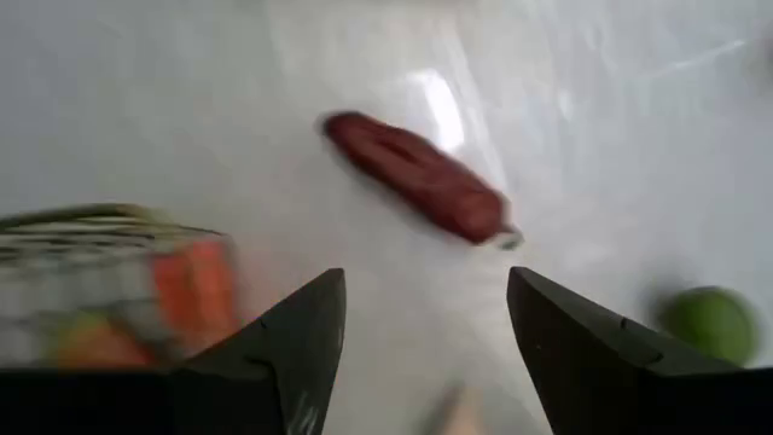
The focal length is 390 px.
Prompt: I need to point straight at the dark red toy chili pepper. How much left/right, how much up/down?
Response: Just 1 cm to the left and 1 cm up.

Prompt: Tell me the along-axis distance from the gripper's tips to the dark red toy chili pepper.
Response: 14 cm along the approach axis.

